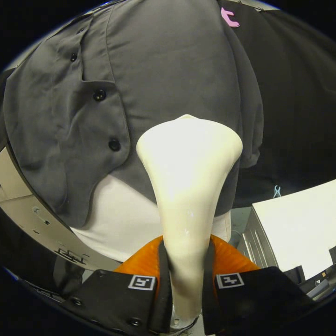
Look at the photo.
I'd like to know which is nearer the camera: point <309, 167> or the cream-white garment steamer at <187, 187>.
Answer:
That's the cream-white garment steamer at <187, 187>.
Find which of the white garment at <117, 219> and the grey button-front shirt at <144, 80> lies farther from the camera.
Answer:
Probably the white garment.
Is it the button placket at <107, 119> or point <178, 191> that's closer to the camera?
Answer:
Looks like point <178, 191>.
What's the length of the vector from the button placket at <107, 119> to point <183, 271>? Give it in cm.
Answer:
19.7 centimetres
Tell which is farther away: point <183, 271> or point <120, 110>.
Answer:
Point <120, 110> is farther.
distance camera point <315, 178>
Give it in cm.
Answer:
About 71.3 centimetres from the camera.
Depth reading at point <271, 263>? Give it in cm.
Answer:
Looks like 29.8 centimetres.
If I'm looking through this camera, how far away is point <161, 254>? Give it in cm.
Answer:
It's 9.5 centimetres away.
